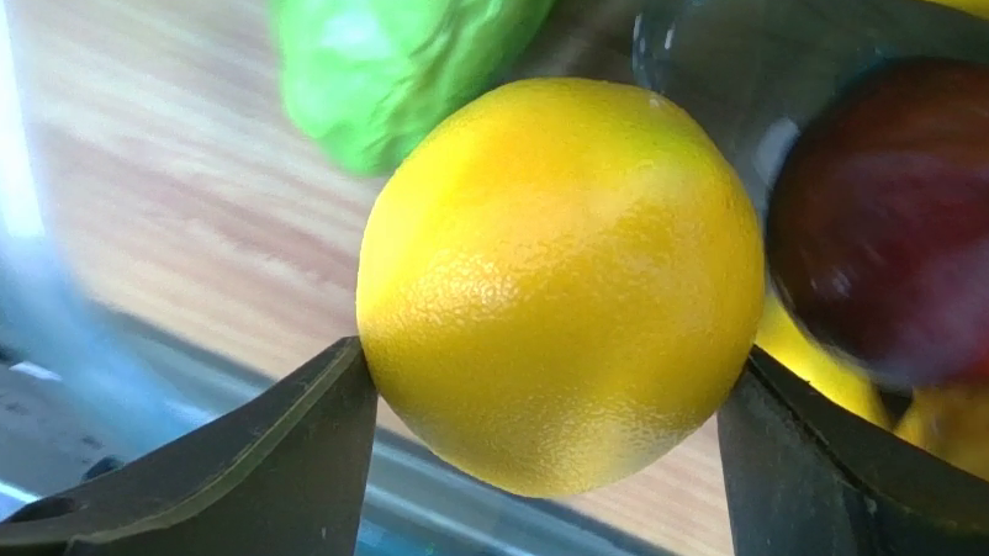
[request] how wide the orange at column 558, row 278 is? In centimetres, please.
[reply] About 6.6 cm.
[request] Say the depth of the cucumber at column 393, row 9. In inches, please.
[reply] About 4.9 in.
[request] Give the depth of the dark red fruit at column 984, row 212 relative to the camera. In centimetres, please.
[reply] About 11.2 cm.
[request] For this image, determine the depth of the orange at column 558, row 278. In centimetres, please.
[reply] About 11.3 cm.
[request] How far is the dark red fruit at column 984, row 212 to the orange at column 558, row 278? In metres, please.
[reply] About 0.061 m.
